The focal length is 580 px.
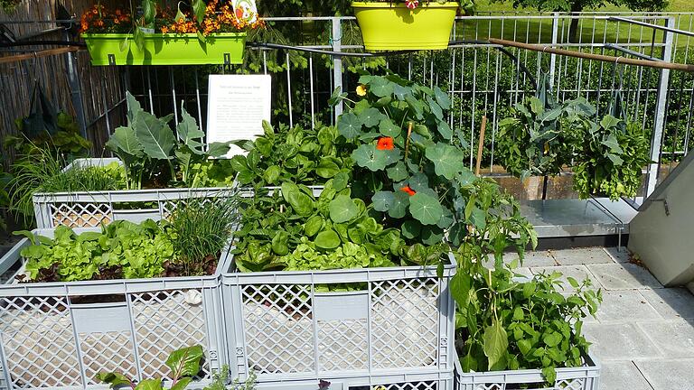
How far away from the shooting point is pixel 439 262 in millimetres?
2066

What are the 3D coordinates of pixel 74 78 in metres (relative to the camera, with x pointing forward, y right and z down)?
(3.75, -1.76, -0.76)

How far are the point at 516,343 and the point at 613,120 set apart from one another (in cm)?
179

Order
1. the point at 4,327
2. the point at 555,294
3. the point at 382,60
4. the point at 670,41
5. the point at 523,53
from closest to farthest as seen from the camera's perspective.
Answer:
the point at 4,327 < the point at 555,294 < the point at 670,41 < the point at 382,60 < the point at 523,53

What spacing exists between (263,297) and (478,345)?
0.86 meters

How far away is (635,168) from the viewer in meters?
3.55

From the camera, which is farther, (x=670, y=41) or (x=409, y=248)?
(x=670, y=41)

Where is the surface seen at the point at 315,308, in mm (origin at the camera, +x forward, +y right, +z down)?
(2014, -108, 393)

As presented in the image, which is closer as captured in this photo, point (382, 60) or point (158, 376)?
point (158, 376)

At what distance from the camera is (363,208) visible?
236 centimetres

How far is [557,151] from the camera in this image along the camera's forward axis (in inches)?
144

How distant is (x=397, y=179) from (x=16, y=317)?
1430 mm

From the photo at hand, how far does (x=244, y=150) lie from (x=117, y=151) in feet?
2.02

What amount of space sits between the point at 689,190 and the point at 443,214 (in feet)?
5.68

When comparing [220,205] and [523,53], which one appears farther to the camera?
[523,53]

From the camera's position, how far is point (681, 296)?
3.36 m

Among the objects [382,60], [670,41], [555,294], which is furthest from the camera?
[382,60]

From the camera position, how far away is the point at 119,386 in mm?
2023

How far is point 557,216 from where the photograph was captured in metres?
4.08

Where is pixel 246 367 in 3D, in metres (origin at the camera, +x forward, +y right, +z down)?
(2.09, -0.36, 0.62)

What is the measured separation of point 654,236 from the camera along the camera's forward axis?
3.53 m

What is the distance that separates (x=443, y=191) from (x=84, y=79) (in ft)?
13.8

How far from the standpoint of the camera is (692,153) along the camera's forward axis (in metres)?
3.14
